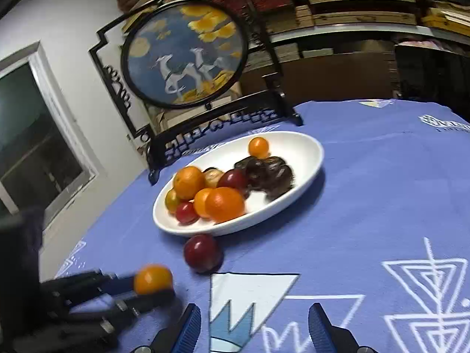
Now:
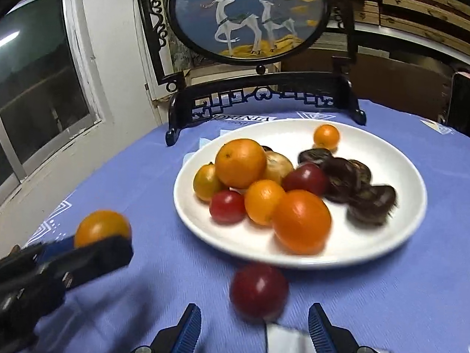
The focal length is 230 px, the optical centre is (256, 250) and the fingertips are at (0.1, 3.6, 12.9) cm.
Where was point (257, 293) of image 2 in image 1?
[195, 250]
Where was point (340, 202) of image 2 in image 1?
[264, 189]
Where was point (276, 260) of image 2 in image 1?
[207, 230]
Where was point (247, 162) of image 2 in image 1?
[190, 181]
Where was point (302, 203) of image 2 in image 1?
[219, 194]
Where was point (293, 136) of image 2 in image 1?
[236, 153]
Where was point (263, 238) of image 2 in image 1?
[210, 224]
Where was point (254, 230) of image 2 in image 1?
[205, 222]
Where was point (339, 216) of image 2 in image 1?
[262, 198]
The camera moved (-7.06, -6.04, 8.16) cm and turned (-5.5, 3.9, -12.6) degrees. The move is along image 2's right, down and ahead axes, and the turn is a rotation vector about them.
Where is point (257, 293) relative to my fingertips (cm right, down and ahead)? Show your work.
Same point in image 1: (195, 250)
Lens distortion: small
Without the rotation = (195, 250) rotated by (5.5, -3.9, 12.6) degrees = (181, 212)
Disparity in y = 212 - 293 = -81 px
Pixels from centre = 212 - 250 = -38 px
Depth = (focal length · move down - pixels from centre · move ahead) / disparity = (230 · (-6.04) - (-38) · 8.16) / (-81) = (-1389.2 - (-310.08)) / (-81) = -1079.12 / (-81) = 13.3 cm
Right of the camera = (x - centre x) · depth / focal length = (257 - 256) · 13.3 / 230 = 0.1 cm
Down from the camera = (y - centre y) · depth / focal length = (293 - 250) · 13.3 / 230 = 2.5 cm
Offset = (right, down, depth) - fingertips = (0.1, 2.5, 13.3) - (0.1, 3.6, 12.9) = (0.0, -1.1, 0.4) cm
If I closed now, would that point be between the fingertips? maybe
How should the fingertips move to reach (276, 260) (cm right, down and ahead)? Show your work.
Same point in image 1: (207, 230)
Lens distortion: small
Without the rotation = (207, 230) rotated by (5.5, -3.9, 12.6) degrees = (198, 195)
Disparity in x = 198 - 276 = -78 px
Pixels from centre = 198 - 256 = -58 px
Depth = (focal length · move right - pixels from centre · move ahead) / disparity = (230 · (-7.06) - (-58) · 8.16) / (-78) = (-1623.8 - (-473.28)) / (-78) = -1150.52 / (-78) = 14.8 cm
Right of the camera = (x - centre x) · depth / focal length = (276 - 256) · 14.8 / 230 = 1.3 cm
Down from the camera = (y - centre y) · depth / focal length = (260 - 250) · 14.8 / 230 = 0.6 cm
Offset = (right, down, depth) - fingertips = (1.3, 0.6, 14.8) - (0.1, 3.6, 12.9) = (1.2, -3.0, 1.9) cm
If I closed now, would that point be between the fingertips? no
